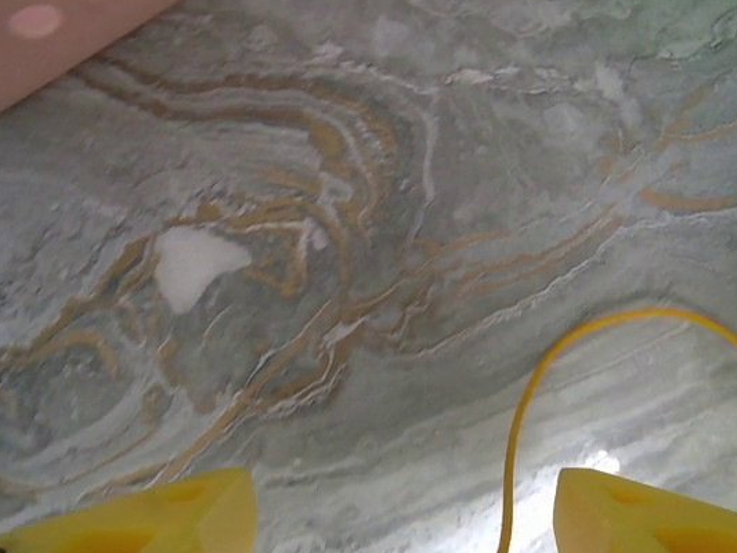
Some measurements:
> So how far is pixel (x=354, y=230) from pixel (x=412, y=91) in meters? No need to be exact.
0.03m.
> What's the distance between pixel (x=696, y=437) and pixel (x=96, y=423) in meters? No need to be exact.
0.14m.
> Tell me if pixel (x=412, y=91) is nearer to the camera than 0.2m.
Yes.
